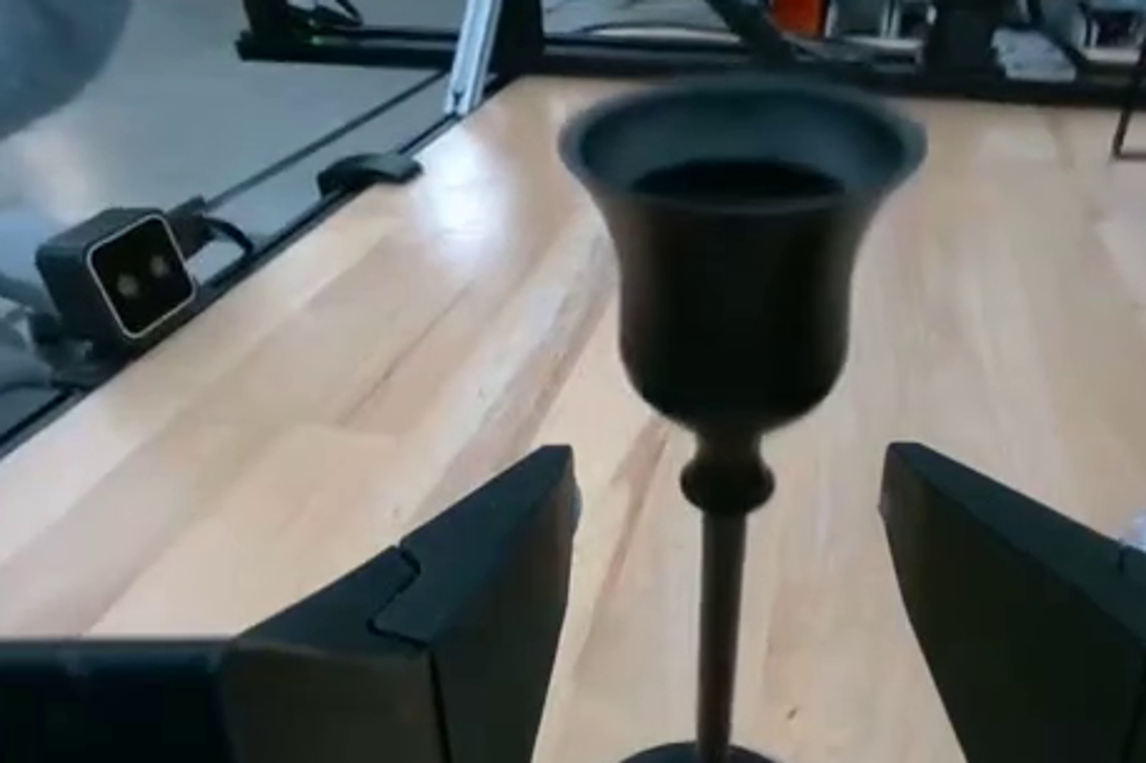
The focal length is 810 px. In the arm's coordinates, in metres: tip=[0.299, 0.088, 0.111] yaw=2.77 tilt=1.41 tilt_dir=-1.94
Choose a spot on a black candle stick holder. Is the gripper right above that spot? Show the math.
Black candle stick holder: at (736, 168)
Where the gripper would land: (726, 474)
Gap right in the image ~ 0.001 m
Gap up in the image ~ -0.007 m, ignoring height (the point only appears above the landing spot because of the viewpoint)
Image right, in the arm's axes = (cos(yaw), sin(yaw)) = (cos(2.77), sin(2.77)) = (-0.932, 0.363)
Image up, in the arm's axes = (-sin(yaw), cos(yaw)) = (-0.363, -0.932)
Move = gap right * image right + gap up * image up = 0.001 * (-0.932, 0.363) + (-0.007) * (-0.363, -0.932) = (0.002, 0.007) m
Goal = tip + move = (0.299, 0.088) + (0.002, 0.007) = (0.301, 0.095) m
Length of the move = sqrt(0.002**2 + 0.007**2) = 0.007 m
Lined up (within 0.02 m)? 0.007 < 0.02, so yes
